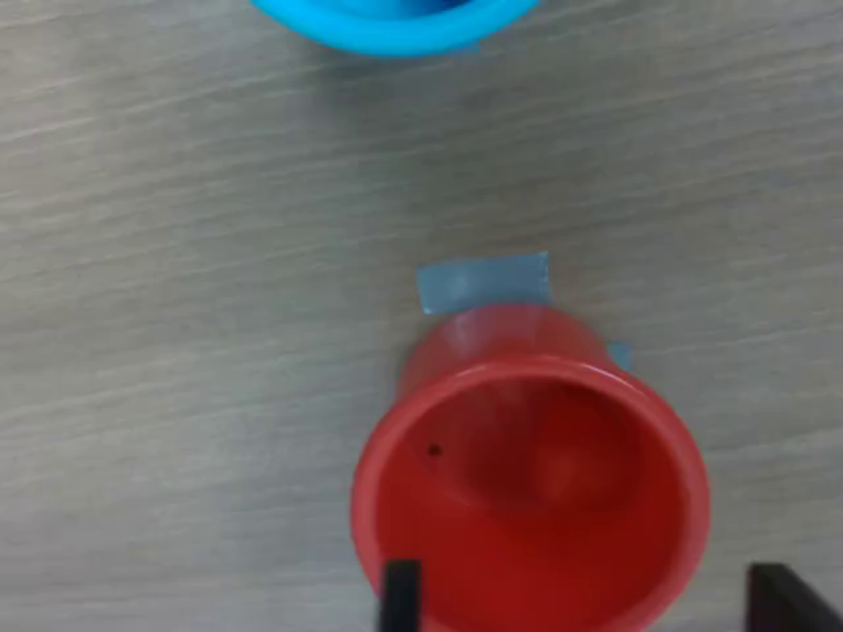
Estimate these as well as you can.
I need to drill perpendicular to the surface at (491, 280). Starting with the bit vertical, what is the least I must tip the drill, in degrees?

Roughly 1°.

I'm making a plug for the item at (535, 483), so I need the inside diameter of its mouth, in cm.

Roughly 8.4 centimeters.

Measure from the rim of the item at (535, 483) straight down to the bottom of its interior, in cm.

Roughly 6.7 centimeters.

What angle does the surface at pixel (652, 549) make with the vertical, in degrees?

Roughly 5°.

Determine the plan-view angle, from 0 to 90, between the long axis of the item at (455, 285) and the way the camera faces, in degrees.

Roughly 80°.

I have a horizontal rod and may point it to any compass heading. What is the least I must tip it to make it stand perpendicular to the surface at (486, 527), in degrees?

Roughly 9°.

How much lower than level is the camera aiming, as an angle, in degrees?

Roughly 71°.

